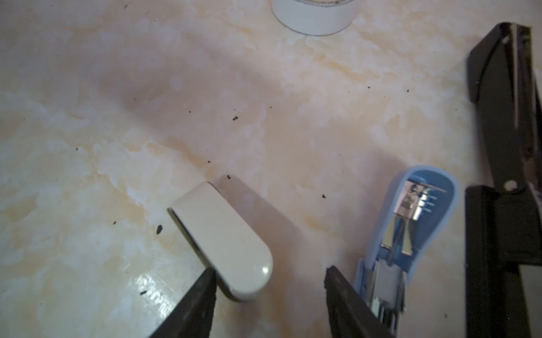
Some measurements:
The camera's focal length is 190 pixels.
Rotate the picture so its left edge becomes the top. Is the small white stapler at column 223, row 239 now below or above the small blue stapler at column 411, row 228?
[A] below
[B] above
B
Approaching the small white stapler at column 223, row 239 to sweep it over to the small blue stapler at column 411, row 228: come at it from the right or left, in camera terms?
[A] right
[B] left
B
